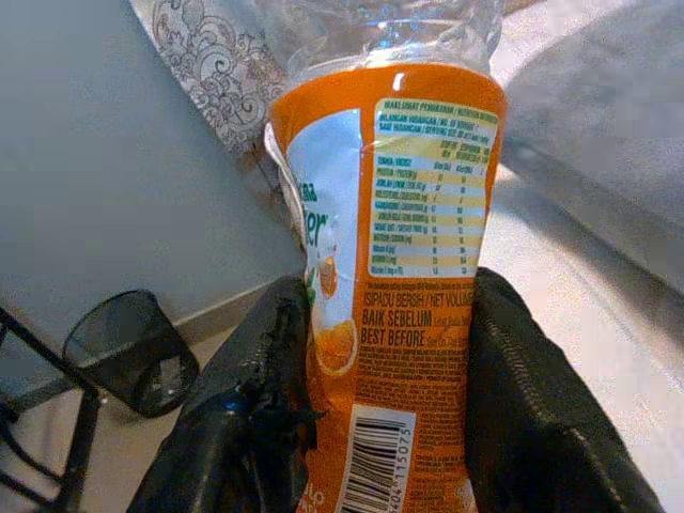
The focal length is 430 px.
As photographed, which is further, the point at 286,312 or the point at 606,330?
the point at 606,330

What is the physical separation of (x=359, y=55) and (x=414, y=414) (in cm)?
6.2

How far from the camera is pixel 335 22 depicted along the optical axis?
3.05 inches

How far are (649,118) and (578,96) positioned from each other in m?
0.047

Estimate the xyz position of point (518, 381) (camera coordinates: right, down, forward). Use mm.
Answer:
(25, 19, 62)

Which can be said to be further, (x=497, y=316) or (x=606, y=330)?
(x=606, y=330)

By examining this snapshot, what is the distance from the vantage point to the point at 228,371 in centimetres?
6.5

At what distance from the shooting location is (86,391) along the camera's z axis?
1.182 metres

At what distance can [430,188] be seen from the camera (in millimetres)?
68

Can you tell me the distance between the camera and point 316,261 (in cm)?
7.4

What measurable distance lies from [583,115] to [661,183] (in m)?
0.065

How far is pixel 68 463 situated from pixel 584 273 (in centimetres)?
118.7

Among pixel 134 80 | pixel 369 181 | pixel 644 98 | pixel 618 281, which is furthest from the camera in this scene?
pixel 134 80

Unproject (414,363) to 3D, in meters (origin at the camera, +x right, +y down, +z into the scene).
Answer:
(0.012, 0.019, 0.072)

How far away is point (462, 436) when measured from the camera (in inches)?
2.96

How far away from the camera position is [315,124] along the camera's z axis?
71mm

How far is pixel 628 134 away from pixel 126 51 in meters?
0.957

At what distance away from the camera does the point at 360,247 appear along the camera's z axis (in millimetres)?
69

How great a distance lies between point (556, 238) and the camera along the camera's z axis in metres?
0.331

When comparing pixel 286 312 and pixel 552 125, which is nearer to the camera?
pixel 286 312

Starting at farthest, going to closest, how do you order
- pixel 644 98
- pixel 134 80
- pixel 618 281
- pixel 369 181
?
pixel 134 80
pixel 618 281
pixel 644 98
pixel 369 181

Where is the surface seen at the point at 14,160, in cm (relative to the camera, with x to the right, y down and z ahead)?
(-71.2, -19.7, 93.6)

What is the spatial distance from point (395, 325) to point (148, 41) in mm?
1015
